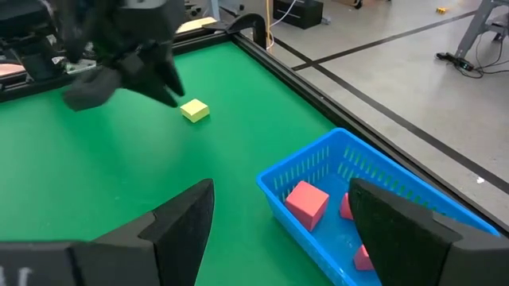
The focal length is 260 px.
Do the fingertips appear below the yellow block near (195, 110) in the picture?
Yes.
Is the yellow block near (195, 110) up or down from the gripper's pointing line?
It's down.
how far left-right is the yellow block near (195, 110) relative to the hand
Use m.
0.099 m left, roughly.
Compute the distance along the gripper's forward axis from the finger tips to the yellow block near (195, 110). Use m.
It's 0.267 m.
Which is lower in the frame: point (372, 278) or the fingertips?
In the frame, point (372, 278) appears lower than the fingertips.
